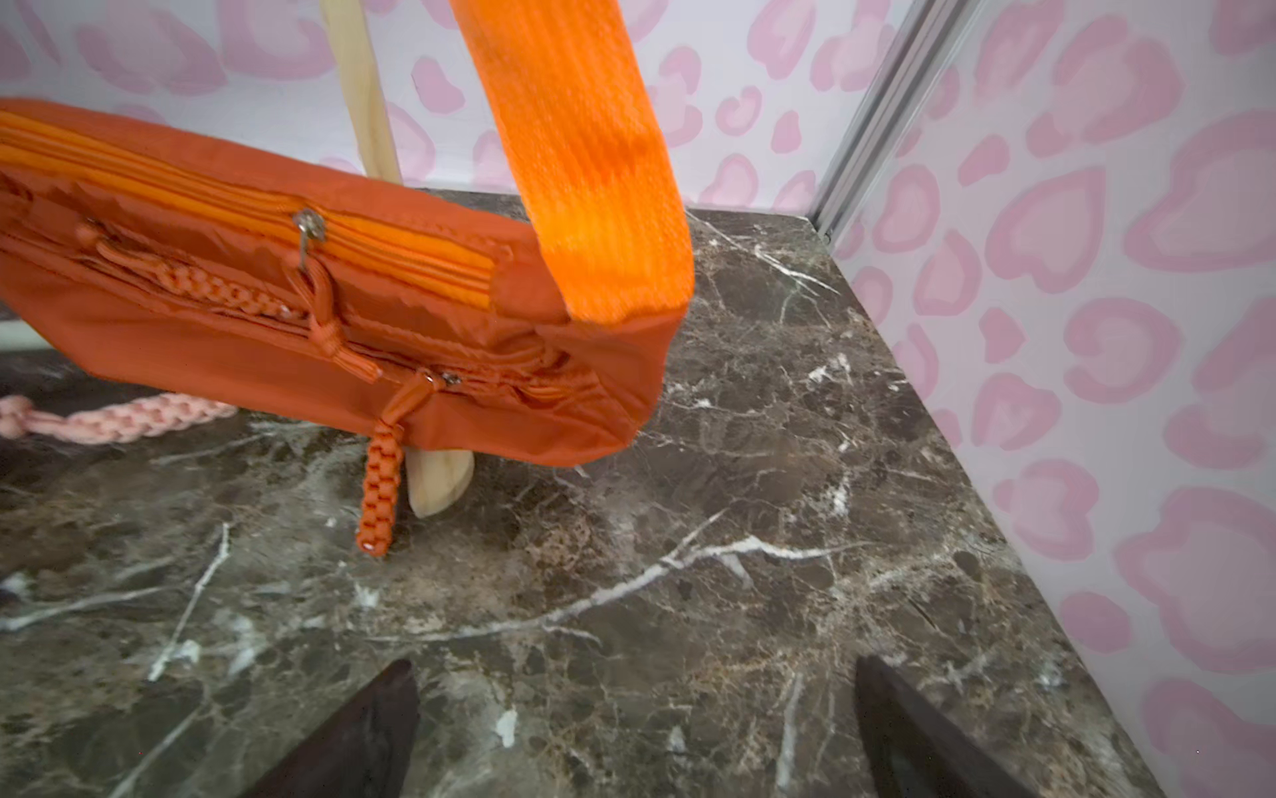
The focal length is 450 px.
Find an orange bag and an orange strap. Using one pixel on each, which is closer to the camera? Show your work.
Orange bag: at (228, 272), depth ≈ 18.2 cm
Orange strap: at (587, 153), depth ≈ 9.6 cm
Depths: 9.6 < 18.2
Answer: orange strap
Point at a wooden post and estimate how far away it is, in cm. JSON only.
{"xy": [440, 472], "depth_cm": 21.1}
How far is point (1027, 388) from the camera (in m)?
0.32
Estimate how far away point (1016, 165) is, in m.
0.32
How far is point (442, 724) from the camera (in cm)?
17.1
